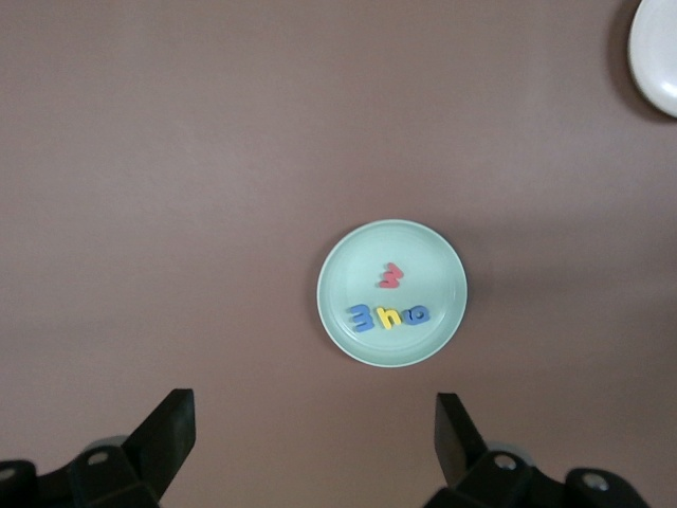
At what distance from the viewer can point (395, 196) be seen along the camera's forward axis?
55.0 cm

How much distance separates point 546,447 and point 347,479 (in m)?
0.302

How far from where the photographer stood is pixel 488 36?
0.527 metres

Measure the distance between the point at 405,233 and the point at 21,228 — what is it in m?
0.505

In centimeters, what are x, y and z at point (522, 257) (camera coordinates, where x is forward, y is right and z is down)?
(57.0, 25.1, -0.1)

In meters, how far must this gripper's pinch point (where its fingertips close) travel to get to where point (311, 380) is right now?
0.431

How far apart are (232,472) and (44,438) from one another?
0.265 m

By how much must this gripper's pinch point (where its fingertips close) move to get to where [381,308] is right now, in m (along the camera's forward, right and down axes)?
(0.395, 0.064, 0.006)

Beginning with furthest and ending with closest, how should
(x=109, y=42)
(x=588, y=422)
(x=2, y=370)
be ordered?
(x=588, y=422), (x=2, y=370), (x=109, y=42)

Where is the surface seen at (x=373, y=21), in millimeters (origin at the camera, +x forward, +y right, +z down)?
(518, 41, -301)

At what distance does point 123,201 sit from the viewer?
1.750 feet

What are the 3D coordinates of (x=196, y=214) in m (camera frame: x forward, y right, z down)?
(0.540, -0.192, -0.058)

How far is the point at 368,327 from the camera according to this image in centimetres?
56.3

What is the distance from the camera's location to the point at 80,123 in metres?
0.517

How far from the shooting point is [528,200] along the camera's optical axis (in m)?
0.559

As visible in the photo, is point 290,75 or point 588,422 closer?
point 290,75

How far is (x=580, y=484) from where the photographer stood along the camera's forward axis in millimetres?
95

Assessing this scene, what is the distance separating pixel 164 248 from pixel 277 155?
0.640 feet

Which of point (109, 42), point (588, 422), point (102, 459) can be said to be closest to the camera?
point (102, 459)

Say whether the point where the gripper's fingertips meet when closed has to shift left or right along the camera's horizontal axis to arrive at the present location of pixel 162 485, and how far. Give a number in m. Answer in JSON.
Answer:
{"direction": "left", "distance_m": 0.044}

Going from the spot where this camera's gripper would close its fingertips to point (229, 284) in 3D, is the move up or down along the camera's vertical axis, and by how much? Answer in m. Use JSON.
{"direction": "up", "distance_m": 0.028}

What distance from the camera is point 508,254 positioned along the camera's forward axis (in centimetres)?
56.8

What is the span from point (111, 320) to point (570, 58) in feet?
2.319

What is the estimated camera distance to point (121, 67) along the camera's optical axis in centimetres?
51.0

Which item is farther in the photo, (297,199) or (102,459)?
(297,199)

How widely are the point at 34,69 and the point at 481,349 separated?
2.272ft
